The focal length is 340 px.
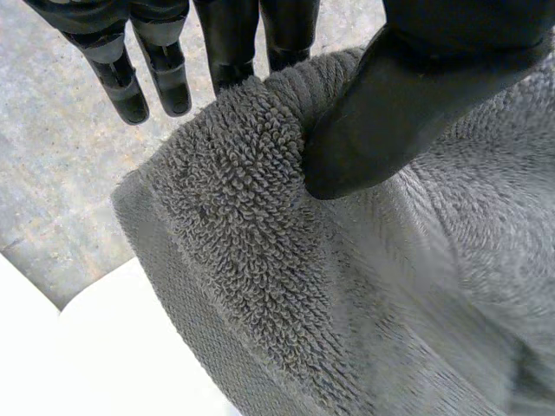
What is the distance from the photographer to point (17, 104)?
1.716 ft

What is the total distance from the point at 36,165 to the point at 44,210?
0.248 feet

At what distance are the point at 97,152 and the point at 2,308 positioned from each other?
273mm

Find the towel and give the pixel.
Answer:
(259, 260)

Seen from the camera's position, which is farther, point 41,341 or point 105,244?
point 105,244

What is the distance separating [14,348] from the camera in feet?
1.48

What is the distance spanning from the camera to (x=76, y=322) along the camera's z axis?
0.54 m

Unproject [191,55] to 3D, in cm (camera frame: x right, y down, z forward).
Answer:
(-15.5, -27.6, 60.1)

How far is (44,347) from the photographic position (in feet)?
1.66

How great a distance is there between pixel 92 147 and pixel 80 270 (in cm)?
22.8

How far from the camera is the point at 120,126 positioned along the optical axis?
586mm

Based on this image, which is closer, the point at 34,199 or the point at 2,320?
the point at 2,320

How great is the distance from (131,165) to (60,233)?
0.563 ft

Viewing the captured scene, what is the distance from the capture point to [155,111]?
0.60m

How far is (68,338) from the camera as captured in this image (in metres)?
0.51

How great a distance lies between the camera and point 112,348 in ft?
1.45

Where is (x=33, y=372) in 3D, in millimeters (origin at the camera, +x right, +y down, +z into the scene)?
(-331, 218, 456)

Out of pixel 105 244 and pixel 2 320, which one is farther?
pixel 105 244
